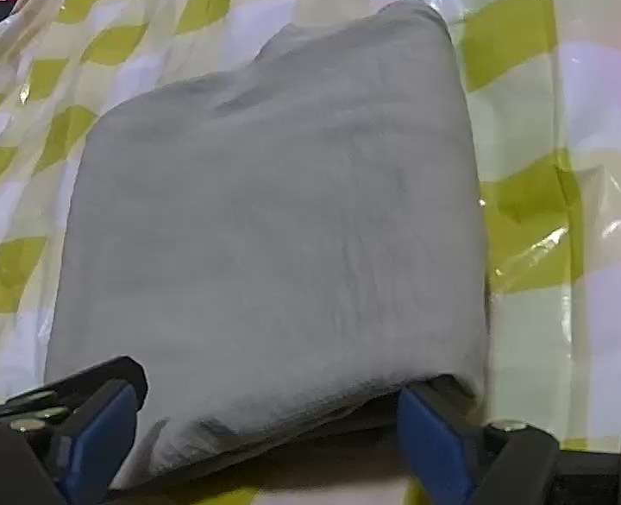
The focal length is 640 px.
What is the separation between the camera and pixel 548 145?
234mm

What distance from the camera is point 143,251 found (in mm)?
270

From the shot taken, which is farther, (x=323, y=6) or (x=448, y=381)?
(x=323, y=6)

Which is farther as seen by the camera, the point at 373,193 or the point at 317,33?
the point at 317,33

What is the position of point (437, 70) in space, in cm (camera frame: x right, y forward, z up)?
(5.4, 25.8, 7.6)

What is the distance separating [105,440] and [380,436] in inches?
4.51

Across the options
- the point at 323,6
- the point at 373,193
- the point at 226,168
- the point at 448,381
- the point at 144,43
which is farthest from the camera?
the point at 144,43

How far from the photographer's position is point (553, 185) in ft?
0.741

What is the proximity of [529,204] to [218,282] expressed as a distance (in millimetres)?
122

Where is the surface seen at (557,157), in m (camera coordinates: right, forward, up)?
(0.093, 0.227, 0.035)

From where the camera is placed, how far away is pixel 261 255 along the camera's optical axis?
0.791 feet

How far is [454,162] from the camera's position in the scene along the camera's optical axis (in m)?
0.216

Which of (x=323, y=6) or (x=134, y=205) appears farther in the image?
(x=323, y=6)

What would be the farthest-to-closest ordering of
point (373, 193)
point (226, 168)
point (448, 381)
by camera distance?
point (226, 168)
point (373, 193)
point (448, 381)

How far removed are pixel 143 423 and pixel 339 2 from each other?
0.856 ft

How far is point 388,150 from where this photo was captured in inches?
9.12

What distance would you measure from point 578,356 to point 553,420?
23mm

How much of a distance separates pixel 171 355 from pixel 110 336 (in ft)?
0.111

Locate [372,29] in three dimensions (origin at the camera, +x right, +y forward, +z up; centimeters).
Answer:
(3.0, 29.3, 10.6)

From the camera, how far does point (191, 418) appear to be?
7.91 inches

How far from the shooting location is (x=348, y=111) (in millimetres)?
260

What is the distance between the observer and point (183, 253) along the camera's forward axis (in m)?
0.263
